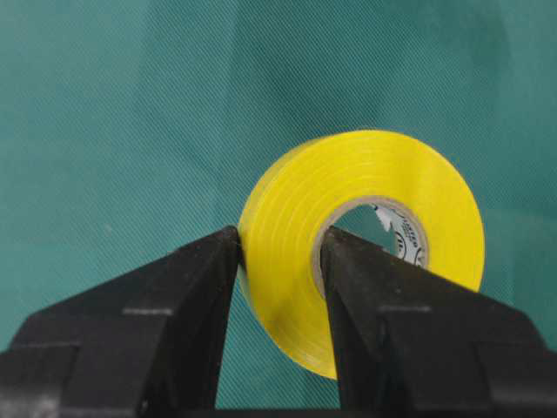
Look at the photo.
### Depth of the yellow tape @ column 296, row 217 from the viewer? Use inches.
It's about 5.5in away.

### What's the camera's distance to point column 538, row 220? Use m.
0.262m or so.

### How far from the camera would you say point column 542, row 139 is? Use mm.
It's roughly 271mm from the lens.

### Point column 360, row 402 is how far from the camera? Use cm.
That's 11.0cm.

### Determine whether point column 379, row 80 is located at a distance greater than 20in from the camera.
no

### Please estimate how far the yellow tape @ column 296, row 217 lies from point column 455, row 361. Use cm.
Approximately 6.8cm.

